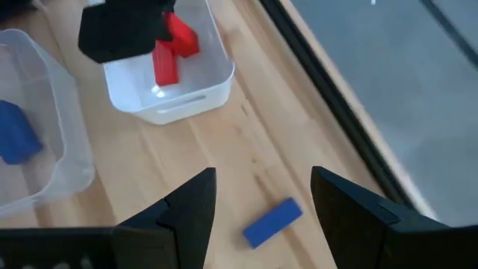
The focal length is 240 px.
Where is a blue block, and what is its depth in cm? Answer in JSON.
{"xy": [272, 223], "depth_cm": 29.5}
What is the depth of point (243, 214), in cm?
31.0
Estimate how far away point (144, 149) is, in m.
0.327
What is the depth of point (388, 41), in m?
1.376
